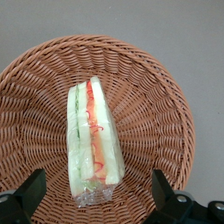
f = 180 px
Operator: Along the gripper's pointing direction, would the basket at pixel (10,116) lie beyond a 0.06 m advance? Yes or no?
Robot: Yes.
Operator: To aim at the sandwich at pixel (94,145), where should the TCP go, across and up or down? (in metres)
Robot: 0.008 to the left and 0.016 up
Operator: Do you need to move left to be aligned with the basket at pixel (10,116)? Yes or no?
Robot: Yes.
